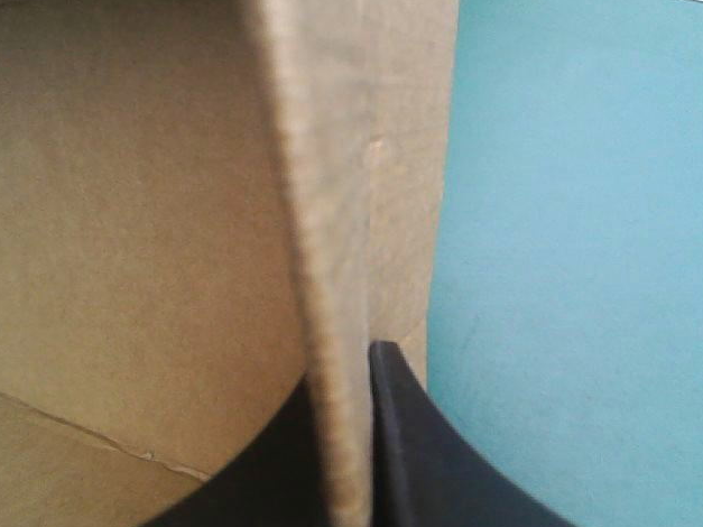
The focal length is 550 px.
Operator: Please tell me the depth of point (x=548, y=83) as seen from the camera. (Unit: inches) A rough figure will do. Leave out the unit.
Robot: 15
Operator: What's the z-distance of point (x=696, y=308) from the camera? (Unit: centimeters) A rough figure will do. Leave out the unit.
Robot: 34
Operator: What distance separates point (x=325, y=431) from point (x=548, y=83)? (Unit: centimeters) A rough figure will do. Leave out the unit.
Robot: 37
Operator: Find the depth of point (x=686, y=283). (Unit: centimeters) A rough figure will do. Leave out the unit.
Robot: 35
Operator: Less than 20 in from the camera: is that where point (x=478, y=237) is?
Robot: yes
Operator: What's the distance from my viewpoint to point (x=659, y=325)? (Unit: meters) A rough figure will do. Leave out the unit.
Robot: 0.34
